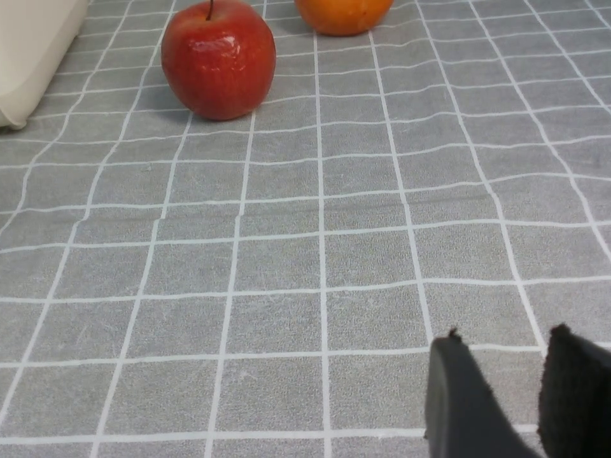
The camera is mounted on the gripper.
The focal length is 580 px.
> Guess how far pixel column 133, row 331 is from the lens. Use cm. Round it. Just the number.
30
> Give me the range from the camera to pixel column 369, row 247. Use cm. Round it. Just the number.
33
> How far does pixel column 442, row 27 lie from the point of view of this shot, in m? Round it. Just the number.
0.53
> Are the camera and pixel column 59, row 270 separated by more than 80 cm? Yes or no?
No.
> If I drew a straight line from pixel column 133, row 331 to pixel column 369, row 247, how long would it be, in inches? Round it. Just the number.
5
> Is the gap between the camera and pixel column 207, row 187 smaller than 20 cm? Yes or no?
No.
